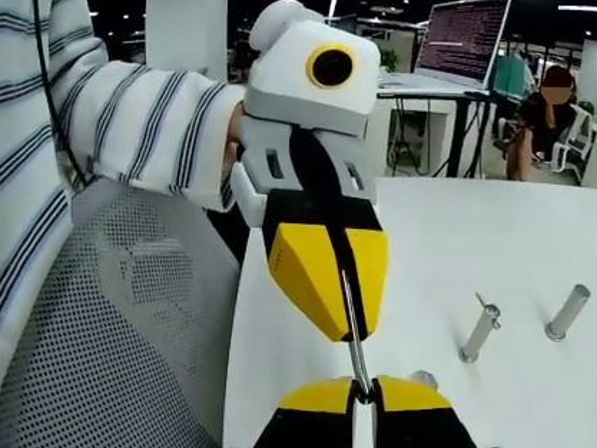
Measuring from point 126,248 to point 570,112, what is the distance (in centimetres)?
263.4

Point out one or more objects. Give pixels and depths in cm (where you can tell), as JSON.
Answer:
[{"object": "mesh chair", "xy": [116, 368]}, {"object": "held cotter pin", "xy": [355, 342], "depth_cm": 10.3}]

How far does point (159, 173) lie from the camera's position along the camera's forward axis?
0.749ft

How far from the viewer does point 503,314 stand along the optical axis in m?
0.251

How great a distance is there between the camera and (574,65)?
309.2 centimetres

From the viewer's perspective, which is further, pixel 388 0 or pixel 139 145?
pixel 388 0

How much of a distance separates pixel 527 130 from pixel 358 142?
2050mm

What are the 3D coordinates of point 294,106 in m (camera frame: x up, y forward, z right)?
(0.067, 0.165, -0.004)

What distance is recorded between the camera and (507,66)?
1252mm

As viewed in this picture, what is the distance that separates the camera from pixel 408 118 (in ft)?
7.486

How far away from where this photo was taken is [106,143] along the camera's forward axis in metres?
0.221

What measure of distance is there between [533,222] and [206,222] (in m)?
0.498

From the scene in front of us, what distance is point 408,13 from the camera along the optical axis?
4148 millimetres

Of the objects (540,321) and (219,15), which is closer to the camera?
(540,321)

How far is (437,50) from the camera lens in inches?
25.73

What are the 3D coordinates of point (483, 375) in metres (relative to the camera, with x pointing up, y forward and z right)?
(-0.129, 0.198, 0.153)

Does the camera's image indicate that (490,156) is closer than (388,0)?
Yes

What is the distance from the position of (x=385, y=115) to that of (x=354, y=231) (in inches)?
64.89
